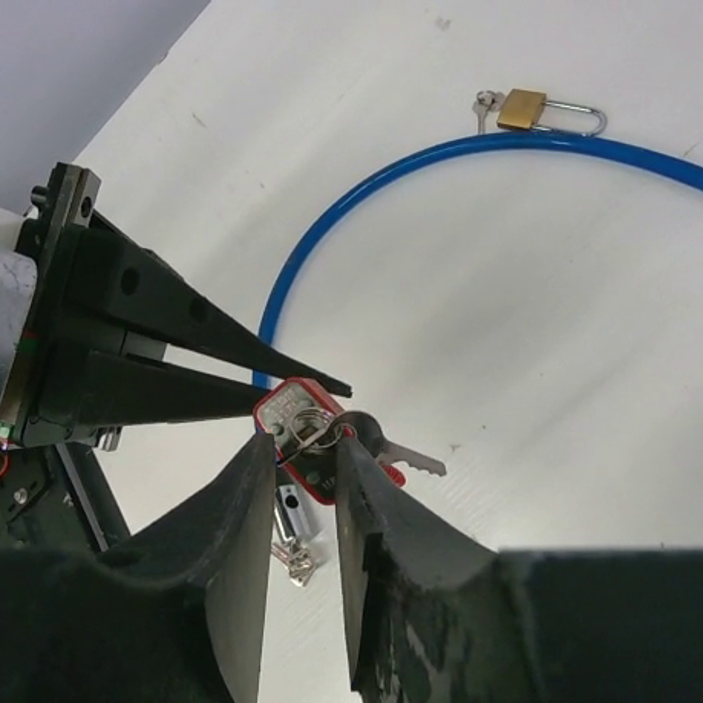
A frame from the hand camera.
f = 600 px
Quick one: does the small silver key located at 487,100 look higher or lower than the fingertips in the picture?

higher

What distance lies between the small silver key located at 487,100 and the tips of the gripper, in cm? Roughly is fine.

approx. 41 centimeters

